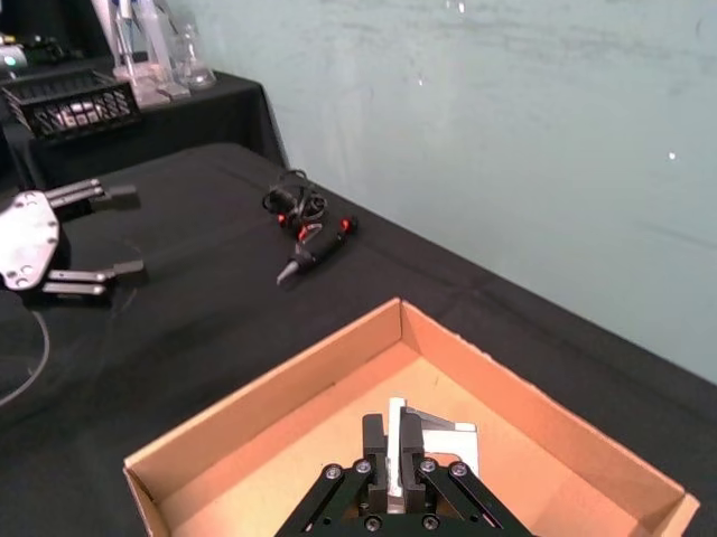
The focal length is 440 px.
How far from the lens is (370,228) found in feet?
1.618

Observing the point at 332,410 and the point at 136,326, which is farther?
the point at 136,326

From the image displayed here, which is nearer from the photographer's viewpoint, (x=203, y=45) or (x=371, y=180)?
(x=371, y=180)

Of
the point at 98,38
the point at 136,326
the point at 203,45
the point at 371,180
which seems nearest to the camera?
the point at 136,326

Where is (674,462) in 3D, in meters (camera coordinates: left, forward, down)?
(-0.183, 0.252, 0.112)

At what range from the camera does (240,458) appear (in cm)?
27.3

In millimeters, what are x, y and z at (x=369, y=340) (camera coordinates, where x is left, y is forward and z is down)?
(-8, 322, 52)

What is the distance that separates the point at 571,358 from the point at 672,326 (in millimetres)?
363

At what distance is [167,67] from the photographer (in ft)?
3.723

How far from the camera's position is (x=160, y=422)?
11.89 inches

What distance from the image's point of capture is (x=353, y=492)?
0.126 metres

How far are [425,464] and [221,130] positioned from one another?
1163 millimetres

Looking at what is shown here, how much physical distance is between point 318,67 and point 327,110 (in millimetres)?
91

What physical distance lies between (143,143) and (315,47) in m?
0.460

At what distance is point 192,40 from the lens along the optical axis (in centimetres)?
115.3

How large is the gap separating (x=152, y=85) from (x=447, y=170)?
2.717 feet

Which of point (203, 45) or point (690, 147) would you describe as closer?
point (690, 147)

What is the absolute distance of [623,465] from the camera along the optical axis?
0.223m

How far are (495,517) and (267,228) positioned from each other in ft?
1.422

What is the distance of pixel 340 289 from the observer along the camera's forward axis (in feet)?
1.343

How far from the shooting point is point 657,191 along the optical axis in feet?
1.706

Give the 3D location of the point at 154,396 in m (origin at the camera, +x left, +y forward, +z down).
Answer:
(0.149, 0.321, 0.093)

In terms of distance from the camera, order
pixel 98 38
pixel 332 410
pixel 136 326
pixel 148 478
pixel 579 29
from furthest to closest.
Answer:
pixel 98 38 → pixel 579 29 → pixel 136 326 → pixel 332 410 → pixel 148 478
